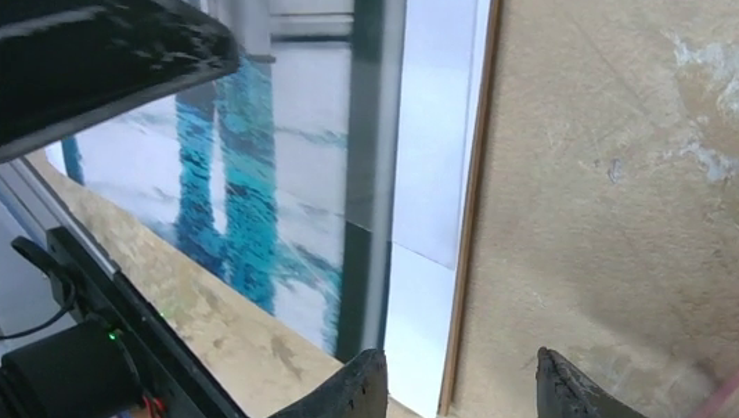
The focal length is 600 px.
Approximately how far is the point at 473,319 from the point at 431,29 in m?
0.086

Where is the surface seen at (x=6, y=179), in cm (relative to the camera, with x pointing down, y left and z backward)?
(-2.0, 25.9, -48.1)

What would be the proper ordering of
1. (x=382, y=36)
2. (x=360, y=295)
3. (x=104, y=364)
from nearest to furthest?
(x=382, y=36) → (x=360, y=295) → (x=104, y=364)

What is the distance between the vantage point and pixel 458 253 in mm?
176

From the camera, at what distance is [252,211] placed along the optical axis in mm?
249

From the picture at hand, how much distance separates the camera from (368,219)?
200 mm

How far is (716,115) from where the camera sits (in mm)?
117

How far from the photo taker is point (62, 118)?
0.155 m

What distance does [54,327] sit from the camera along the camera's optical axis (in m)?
0.527

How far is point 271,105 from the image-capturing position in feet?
0.718

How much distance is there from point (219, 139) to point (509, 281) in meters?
0.136

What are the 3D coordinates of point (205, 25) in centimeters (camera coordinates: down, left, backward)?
(-4.8, 4.2, -17.2)

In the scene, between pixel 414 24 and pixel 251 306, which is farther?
pixel 251 306

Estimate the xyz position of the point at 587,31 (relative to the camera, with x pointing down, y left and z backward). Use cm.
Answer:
(-4.0, -4.9, -13.3)

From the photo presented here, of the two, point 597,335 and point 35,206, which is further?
point 35,206

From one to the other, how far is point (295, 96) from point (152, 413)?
27.8 cm

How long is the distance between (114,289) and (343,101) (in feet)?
0.904

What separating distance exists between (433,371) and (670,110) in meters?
0.115

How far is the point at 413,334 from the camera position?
0.655 ft

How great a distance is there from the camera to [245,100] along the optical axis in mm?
229

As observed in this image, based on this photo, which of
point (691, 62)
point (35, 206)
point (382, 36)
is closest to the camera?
point (691, 62)

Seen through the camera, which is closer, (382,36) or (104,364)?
(382,36)
